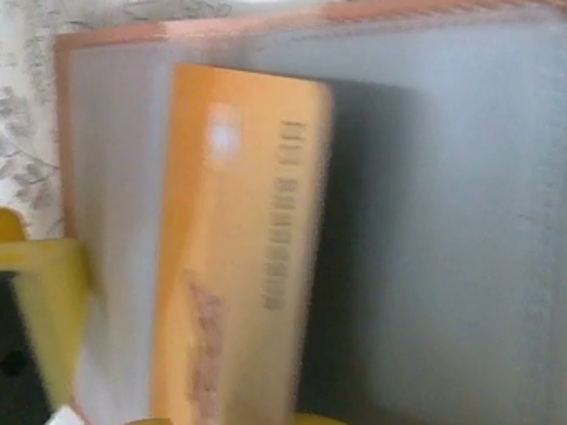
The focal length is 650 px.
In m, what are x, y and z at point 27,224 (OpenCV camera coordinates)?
(-0.086, 0.004, 0.210)

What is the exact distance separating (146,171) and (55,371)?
0.164 feet

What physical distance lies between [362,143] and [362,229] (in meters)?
0.013

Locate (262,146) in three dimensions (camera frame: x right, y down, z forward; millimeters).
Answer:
(-3, -9, 92)

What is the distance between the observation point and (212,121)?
10.1cm

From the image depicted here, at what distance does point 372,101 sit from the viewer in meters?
0.098

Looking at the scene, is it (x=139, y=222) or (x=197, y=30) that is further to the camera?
(x=139, y=222)

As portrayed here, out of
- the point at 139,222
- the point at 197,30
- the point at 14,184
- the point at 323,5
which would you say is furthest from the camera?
the point at 14,184

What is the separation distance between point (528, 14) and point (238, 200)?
0.150 ft

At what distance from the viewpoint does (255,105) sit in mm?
93

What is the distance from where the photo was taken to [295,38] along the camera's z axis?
0.110m

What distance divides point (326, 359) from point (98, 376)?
0.089 metres

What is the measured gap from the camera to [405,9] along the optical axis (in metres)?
0.093

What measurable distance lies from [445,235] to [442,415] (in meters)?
0.025

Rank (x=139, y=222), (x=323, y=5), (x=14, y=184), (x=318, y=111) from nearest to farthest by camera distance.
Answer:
(x=318, y=111) < (x=323, y=5) < (x=139, y=222) < (x=14, y=184)

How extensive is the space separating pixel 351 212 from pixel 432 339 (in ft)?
0.074

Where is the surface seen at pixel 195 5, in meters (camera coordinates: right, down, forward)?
(-0.018, -0.043, 0.132)

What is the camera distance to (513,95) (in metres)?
0.082

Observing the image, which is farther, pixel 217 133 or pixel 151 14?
pixel 151 14

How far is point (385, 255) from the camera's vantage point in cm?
9.7

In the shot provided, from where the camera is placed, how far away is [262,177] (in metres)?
0.092

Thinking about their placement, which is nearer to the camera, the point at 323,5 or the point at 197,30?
the point at 323,5

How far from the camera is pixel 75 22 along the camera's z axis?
0.576 ft
